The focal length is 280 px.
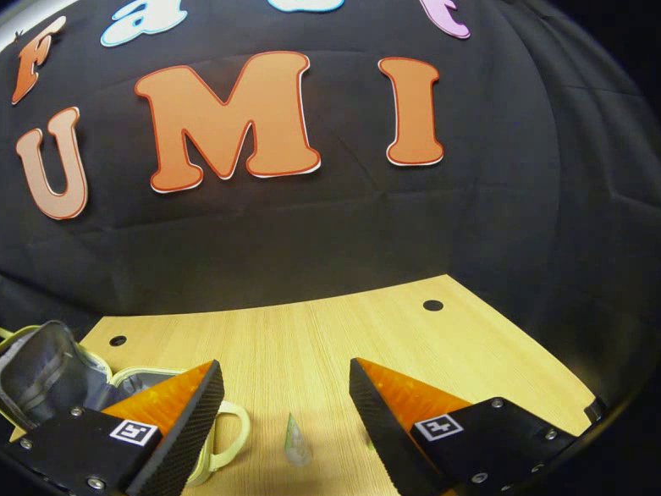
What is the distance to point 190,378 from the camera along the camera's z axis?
11.6 centimetres

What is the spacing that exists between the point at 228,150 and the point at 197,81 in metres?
0.183

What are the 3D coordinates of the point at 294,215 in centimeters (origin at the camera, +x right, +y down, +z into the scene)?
(-7.8, -8.3, 60.2)

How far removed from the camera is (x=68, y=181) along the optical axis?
1.295 ft

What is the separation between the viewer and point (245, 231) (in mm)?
592

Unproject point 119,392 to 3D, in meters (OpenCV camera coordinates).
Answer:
(-0.374, 0.319, 0.326)

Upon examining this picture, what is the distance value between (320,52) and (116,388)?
864 mm

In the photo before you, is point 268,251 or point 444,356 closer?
point 444,356

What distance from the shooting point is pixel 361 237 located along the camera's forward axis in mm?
676

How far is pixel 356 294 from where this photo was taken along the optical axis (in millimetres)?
767

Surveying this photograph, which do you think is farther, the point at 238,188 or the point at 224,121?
the point at 238,188

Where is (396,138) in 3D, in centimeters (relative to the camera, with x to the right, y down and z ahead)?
(16.1, -27.9, 56.8)

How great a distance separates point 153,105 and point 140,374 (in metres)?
0.612

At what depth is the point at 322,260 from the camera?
68.2 cm

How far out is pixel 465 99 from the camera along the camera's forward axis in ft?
1.817

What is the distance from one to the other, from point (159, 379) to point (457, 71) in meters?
1.045

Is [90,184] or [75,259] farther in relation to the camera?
[75,259]

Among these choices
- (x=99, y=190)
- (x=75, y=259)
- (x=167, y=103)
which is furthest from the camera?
(x=75, y=259)

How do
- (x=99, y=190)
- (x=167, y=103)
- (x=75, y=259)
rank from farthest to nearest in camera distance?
(x=75, y=259), (x=99, y=190), (x=167, y=103)

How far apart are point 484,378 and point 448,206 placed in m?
0.495

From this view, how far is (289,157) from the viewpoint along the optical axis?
0.529m

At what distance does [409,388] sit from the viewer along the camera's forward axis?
4.44 inches

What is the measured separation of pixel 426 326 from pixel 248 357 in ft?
1.363
